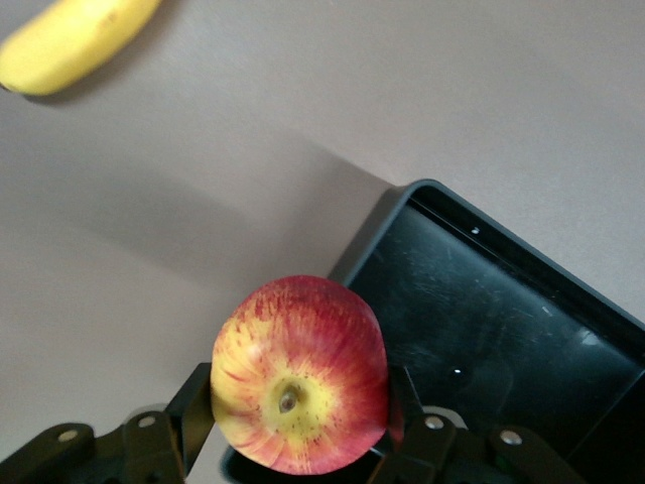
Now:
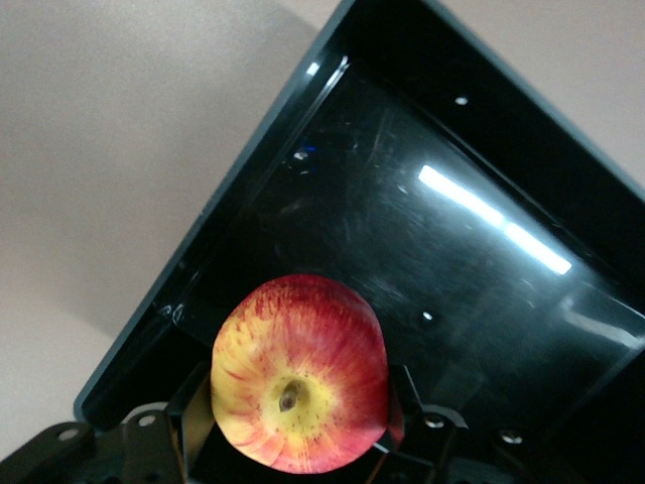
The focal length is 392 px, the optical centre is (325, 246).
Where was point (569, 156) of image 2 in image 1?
[552, 275]
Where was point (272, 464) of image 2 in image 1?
moved
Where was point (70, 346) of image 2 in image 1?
hidden
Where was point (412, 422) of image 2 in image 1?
on the gripper
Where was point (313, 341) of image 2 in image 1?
moved
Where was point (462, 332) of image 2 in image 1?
[486, 382]
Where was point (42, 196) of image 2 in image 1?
[163, 298]
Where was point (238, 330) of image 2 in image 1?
moved
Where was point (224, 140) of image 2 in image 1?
[297, 251]
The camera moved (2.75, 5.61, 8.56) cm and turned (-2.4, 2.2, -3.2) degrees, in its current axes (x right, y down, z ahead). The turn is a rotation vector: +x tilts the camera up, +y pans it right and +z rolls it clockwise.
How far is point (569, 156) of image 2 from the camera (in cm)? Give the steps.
In image 1: (552, 275)
Lens distortion: small
Corrected for the turn = (552, 275) rotated by (2.4, -2.2, 3.2) degrees = (530, 270)
Shift in y = 270 - 156 = 114 px
Pixels from centre = 270 - 246 = 24 px
Depth = (focal length × move down - pixels from centre × move ahead) / shift = (392 × 5.61 - 24 × 8.56) / 114 = (2199.12 - 205.44) / 114 = 1993.68 / 114 = 17.5 cm
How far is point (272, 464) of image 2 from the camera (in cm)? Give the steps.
In image 1: it moved, so can't triangulate
Depth by eye ≈ 14.0 cm
